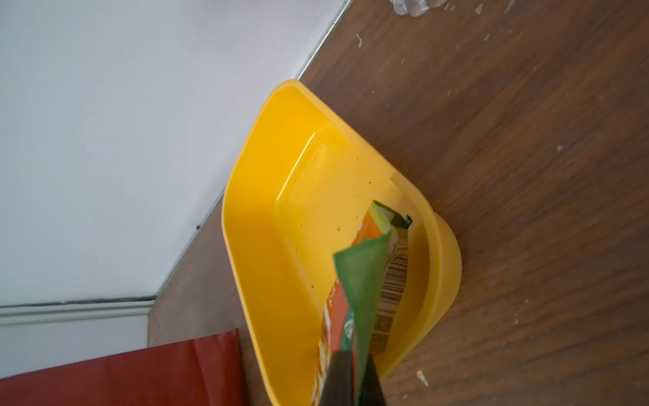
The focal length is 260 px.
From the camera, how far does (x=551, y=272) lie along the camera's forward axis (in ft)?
0.434

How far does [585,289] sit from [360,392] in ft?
0.440

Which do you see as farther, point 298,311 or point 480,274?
point 298,311

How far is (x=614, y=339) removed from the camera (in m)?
0.111

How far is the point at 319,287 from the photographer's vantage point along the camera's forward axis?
24.4 cm

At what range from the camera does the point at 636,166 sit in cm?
11.8

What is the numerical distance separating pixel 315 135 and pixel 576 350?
0.261m

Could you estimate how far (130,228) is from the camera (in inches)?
20.46

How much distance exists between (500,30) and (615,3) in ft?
0.188

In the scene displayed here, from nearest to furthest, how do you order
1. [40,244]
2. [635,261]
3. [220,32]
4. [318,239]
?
[635,261] < [318,239] < [220,32] < [40,244]

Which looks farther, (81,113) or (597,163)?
(81,113)

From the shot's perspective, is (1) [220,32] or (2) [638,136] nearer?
(2) [638,136]

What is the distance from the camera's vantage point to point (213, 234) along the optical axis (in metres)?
0.468

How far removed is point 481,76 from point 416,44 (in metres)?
0.074

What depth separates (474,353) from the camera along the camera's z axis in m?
0.149

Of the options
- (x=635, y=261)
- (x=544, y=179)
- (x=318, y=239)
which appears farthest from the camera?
(x=318, y=239)

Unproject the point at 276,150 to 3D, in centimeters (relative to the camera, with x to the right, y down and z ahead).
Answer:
(-5.2, -5.4, 29.3)

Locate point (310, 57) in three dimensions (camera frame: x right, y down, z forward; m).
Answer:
(-0.018, -0.184, 0.358)

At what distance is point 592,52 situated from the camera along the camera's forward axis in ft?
0.460

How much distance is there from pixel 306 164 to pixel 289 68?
16.6cm

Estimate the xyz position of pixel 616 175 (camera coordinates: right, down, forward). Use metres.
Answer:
(0.149, -0.013, 0.123)

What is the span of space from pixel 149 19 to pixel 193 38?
4.2 cm

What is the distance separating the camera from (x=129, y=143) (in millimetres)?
397
